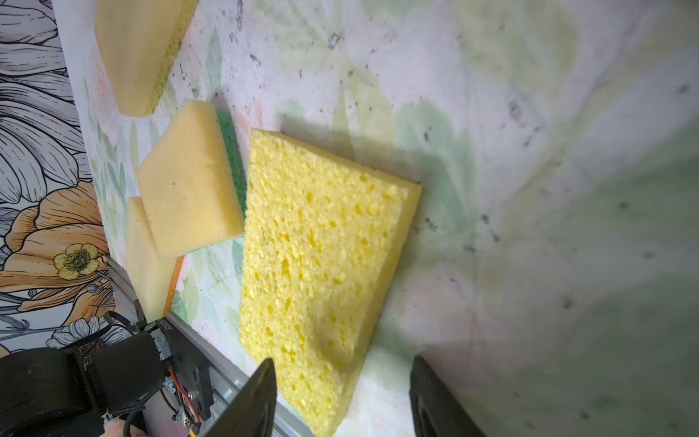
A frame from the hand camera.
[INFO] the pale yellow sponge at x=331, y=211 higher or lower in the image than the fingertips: higher
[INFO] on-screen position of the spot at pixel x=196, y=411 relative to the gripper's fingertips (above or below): below
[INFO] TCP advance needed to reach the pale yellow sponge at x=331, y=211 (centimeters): 1.9
